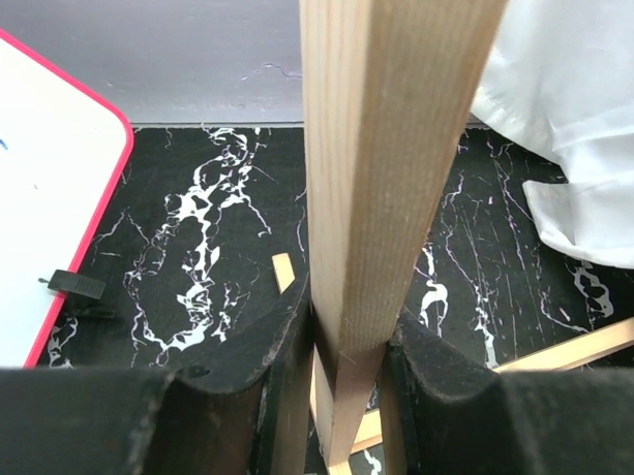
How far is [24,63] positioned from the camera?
312mm

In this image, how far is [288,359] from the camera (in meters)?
0.088

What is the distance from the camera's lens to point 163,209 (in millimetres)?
382

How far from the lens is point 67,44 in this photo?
39.3cm

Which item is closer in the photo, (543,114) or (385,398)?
(385,398)

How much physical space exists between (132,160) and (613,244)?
1.319 ft

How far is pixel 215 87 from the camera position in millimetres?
429

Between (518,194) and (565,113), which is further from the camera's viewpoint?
(518,194)

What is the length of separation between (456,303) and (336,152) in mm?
292

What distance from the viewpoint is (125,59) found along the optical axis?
1.332 ft

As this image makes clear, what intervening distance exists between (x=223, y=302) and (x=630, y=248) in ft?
0.979

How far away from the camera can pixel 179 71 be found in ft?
1.372

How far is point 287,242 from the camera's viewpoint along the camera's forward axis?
14.30 inches

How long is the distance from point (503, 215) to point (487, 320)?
103mm

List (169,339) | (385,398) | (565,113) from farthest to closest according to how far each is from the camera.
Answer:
(565,113)
(169,339)
(385,398)

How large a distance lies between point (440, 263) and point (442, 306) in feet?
0.122

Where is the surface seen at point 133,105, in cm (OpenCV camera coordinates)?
(-17.2, -12.5, 43.6)

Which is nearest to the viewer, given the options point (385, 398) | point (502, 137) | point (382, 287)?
point (382, 287)

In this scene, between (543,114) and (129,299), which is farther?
(543,114)

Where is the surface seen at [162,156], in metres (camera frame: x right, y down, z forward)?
(-0.137, -0.073, 0.413)

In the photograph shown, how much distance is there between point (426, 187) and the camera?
0.069m

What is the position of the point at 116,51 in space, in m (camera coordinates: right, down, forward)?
(-0.173, -0.162, 0.400)

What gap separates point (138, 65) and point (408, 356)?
0.411m
